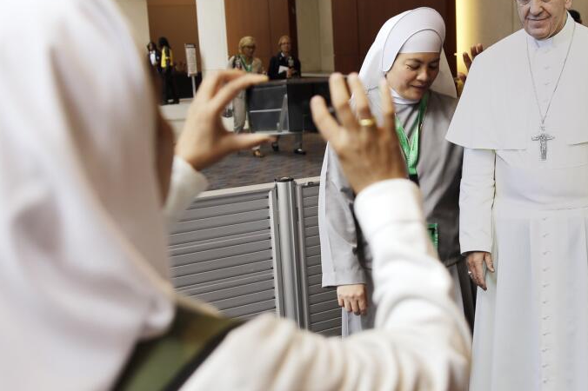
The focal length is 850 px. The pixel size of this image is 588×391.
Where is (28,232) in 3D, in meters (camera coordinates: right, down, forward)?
(-0.21, 0.03, 0.69)

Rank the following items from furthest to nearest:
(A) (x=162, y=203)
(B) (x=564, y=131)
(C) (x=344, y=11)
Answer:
(C) (x=344, y=11), (B) (x=564, y=131), (A) (x=162, y=203)

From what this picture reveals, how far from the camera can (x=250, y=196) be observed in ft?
12.0

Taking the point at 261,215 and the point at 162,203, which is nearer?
the point at 162,203

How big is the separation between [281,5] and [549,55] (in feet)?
42.6

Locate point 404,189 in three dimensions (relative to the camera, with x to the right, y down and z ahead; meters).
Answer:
(0.14, -0.01, 1.05)

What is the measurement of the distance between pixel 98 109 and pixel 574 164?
255 centimetres

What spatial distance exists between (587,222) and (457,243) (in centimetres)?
52

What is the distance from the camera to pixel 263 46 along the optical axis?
16.5 metres

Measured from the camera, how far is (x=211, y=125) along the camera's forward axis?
134 cm

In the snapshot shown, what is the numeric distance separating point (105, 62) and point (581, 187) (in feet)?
8.35

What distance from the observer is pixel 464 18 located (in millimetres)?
10817

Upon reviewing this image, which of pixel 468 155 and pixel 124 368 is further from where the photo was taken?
pixel 468 155

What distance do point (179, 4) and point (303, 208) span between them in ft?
72.7

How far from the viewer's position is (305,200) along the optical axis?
3.73 metres

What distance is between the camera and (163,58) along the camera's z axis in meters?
16.8

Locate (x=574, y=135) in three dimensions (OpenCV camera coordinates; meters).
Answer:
(1.00, -0.22, 2.98)

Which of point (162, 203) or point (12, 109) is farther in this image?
point (162, 203)

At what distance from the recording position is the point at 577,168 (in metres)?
3.00

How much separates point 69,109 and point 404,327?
44cm

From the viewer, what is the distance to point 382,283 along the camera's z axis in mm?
1009

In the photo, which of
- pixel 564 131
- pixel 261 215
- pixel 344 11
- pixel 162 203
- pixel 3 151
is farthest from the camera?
pixel 344 11

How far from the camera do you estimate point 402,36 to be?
3060mm
